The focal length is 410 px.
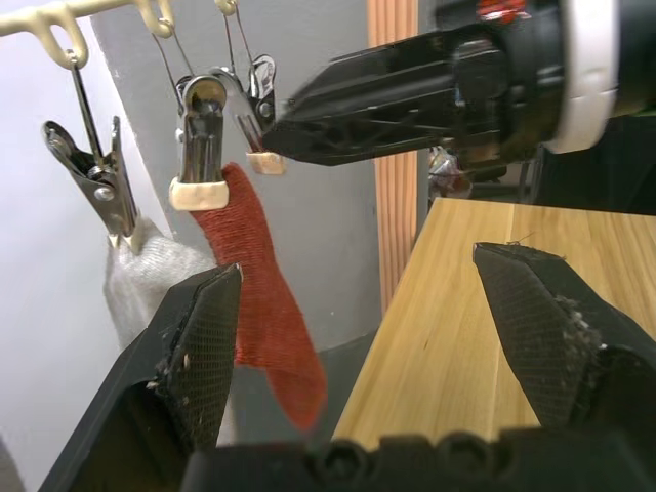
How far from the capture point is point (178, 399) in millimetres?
65

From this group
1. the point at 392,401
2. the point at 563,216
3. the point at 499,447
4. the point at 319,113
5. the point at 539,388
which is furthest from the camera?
the point at 563,216

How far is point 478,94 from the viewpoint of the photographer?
122 mm

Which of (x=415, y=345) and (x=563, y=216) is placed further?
(x=563, y=216)

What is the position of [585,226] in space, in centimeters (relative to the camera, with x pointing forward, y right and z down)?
(53.7, 33.3, -2.2)

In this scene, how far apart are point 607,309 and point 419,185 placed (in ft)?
1.649

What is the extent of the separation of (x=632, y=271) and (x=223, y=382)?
501 mm

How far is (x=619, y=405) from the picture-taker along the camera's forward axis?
2.43 inches

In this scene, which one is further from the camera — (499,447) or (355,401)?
(355,401)

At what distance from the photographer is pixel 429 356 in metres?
0.387

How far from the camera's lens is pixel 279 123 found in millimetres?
136

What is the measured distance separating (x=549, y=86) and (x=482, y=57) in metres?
0.021

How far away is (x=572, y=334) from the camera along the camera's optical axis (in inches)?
2.64

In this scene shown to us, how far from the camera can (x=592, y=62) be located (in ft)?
0.366

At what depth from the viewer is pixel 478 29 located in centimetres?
12.0

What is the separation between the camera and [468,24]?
0.121m

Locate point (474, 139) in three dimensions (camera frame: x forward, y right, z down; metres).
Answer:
(0.133, 0.046, -0.034)

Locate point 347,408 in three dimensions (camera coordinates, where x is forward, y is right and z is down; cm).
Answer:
(35.8, 1.3, 14.5)

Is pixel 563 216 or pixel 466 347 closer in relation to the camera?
pixel 466 347

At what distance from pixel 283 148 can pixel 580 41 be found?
93 millimetres

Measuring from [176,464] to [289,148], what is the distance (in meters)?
0.103

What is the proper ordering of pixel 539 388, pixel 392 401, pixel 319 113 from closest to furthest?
pixel 539 388, pixel 319 113, pixel 392 401
